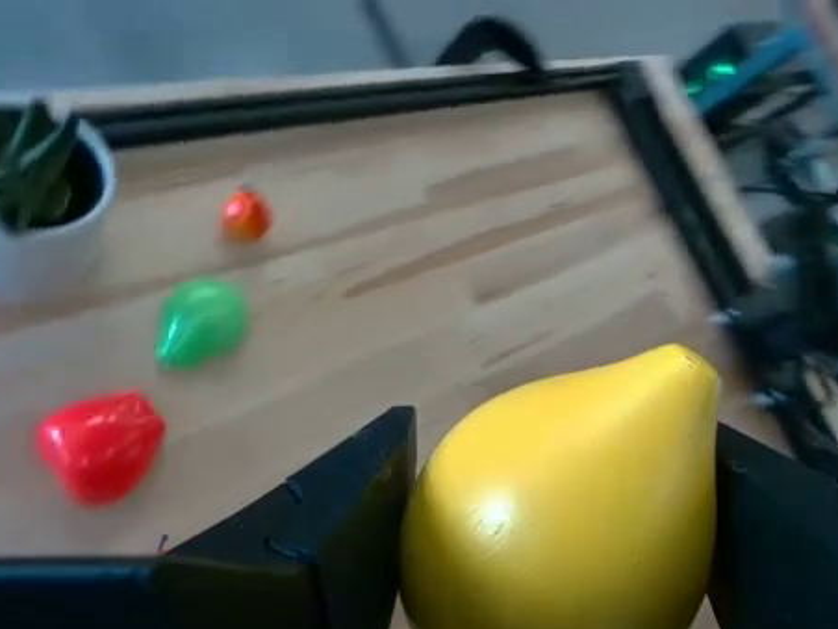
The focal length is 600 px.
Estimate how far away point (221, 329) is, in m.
0.364
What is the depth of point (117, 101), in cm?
37.4
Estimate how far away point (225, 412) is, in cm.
36.6
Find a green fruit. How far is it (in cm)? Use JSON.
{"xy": [201, 320], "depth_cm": 35.6}
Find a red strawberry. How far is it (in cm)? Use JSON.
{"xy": [99, 442], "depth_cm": 30.1}
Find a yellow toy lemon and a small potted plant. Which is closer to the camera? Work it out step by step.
Yellow toy lemon: pixel (558, 505), depth ≈ 7.7 cm
Small potted plant: pixel (13, 186), depth ≈ 26.7 cm
Comparison: 7.7 < 26.7
Closer: yellow toy lemon
